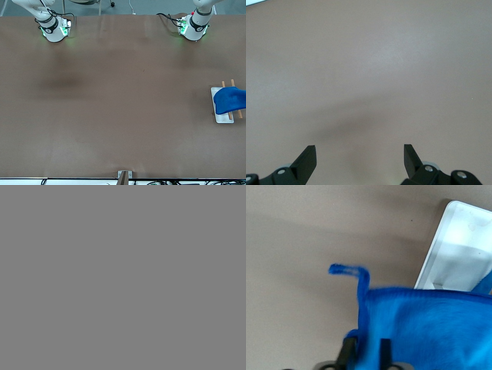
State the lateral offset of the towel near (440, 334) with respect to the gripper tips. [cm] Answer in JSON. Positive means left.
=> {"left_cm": -5.6}
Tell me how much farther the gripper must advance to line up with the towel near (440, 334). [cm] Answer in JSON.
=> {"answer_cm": 1.7}
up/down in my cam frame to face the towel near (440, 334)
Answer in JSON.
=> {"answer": "up"}
